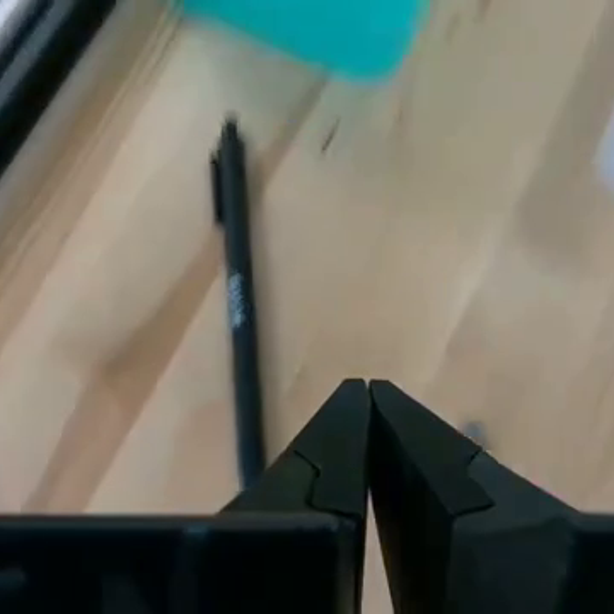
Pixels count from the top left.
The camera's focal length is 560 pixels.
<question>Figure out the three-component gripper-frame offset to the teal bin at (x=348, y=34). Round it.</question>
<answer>left: 0cm, up: 8cm, forward: 15cm</answer>
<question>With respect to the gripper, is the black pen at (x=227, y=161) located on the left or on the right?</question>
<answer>left</answer>
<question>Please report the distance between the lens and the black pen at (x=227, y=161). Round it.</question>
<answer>~22cm</answer>
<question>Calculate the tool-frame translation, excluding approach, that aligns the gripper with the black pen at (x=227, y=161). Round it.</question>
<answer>left: 5cm, up: 4cm</answer>
